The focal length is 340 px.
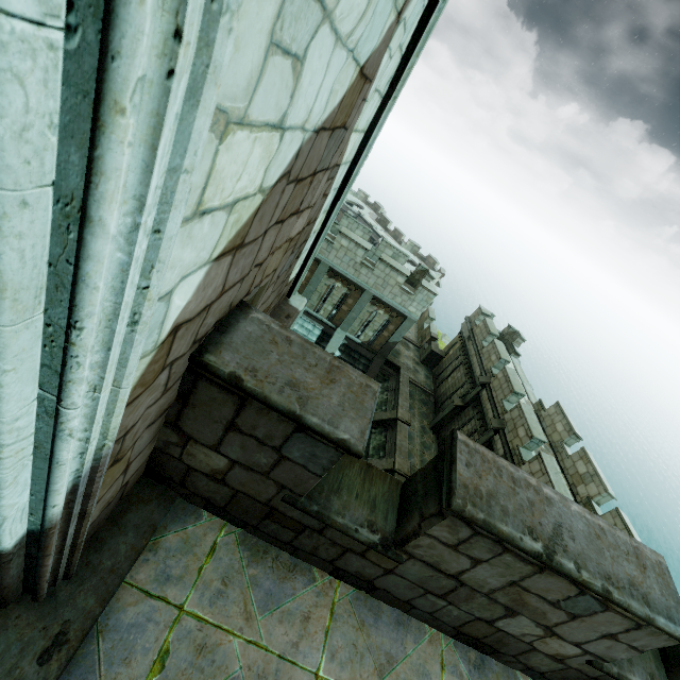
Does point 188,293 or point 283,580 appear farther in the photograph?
point 283,580

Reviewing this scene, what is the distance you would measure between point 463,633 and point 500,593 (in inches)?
33.5

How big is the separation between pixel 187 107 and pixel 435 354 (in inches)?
1050

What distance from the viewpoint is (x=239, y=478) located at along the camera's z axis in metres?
2.71

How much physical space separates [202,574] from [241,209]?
9.19ft

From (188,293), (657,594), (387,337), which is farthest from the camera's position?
(387,337)

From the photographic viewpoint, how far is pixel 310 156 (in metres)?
2.06

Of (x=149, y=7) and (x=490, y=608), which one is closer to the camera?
(x=149, y=7)

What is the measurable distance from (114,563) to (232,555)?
873 millimetres

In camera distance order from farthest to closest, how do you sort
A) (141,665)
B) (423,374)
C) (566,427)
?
1. (423,374)
2. (566,427)
3. (141,665)

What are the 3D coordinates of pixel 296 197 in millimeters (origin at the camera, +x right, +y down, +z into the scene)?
(-297, -988, 2350)

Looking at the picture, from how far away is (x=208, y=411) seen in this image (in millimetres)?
2385

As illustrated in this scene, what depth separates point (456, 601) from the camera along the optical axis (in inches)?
119

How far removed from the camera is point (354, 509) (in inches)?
113

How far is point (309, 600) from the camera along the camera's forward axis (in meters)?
2.96

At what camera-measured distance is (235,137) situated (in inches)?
41.8

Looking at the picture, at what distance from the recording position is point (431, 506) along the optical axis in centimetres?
267

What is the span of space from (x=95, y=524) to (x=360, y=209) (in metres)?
56.5

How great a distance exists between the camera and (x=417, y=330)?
31703mm

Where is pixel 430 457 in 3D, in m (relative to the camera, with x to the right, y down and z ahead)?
(5.14, 6.64, 19.23)

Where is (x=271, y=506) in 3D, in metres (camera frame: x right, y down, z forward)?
(-0.57, 1.38, 2.82)

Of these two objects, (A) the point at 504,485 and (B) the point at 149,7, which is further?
(A) the point at 504,485

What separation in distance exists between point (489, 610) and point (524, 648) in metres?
0.73
